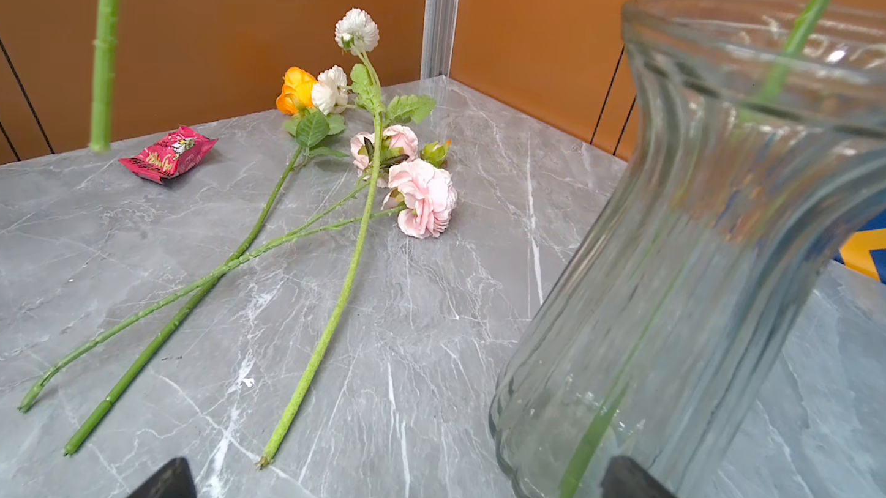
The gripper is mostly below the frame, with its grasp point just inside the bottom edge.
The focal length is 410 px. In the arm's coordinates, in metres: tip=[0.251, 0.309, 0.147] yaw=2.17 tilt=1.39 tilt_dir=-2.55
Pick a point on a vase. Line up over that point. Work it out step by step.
Vase: at (782, 145)
Going straight down, the gripper lands: below the picture
Gap right in the picture ≈ 0.086 m
Gap up in the picture ≈ 0.042 m
Picture right, in the arm's axes = (cos(yaw), sin(yaw)) = (cos(2.17), sin(2.17)) = (-0.564, 0.826)
Picture up, in the arm's axes = (-sin(yaw), cos(yaw)) = (-0.826, -0.564)
Move = gap right × picture right + gap up × picture up = 0.086 × (-0.564, 0.826) + 0.042 × (-0.826, -0.564) = (-0.083, 0.047) m
Target = tip + move = (0.251, 0.309) + (-0.083, 0.047) = (0.168, 0.356) m
Length of the move = √((-0.083)² + 0.047²) = 0.095 m
Already lined up (within 0.02 m)? 0.095 ≥ 0.02, so no
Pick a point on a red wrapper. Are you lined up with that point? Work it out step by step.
Red wrapper: at (177, 153)
Going straight down, the gripper lands: below the picture
Gap right in the picture ≈ -0.229 m
Gap up in the picture ≈ 0.367 m
Picture right, in the arm's axes = (cos(yaw), sin(yaw)) = (cos(2.17), sin(2.17)) = (-0.564, 0.826)
Picture up, in the arm's axes = (-sin(yaw), cos(yaw)) = (-0.826, -0.564)
Move = gap right × picture right + gap up × picture up = -0.229 × (-0.564, 0.826) + 0.367 × (-0.826, -0.564) = (-0.174, -0.396) m
Target = tip + move = (0.251, 0.309) + (-0.174, -0.396) = (0.077, -0.087) m
Length of the move = √((-0.174)² + (-0.396)²) = 0.433 m
Lined up (within 0.02 m)? 0.433 ≥ 0.02, so no
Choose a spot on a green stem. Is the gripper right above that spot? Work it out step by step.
Green stem: at (802, 30)
Going straight down, the gripper lands: below the picture
Gap right in the picture ≈ 0.131 m
Gap up in the picture ≈ 0.102 m
Picture right, in the arm's axes = (cos(yaw), sin(yaw)) = (cos(2.17), sin(2.17)) = (-0.564, 0.826)
Picture up, in the arm's axes = (-sin(yaw), cos(yaw)) = (-0.826, -0.564)
Move = gap right × picture right + gap up × picture up = 0.131 × (-0.564, 0.826) + 0.102 × (-0.826, -0.564) = (-0.158, 0.051) m
Target = tip + move = (0.251, 0.309) + (-0.158, 0.051) = (0.093, 0.360) m
Length of the move = √((-0.158)² + 0.051²) = 0.166 m
Lined up (within 0.02 m)? 0.166 ≥ 0.02, so no
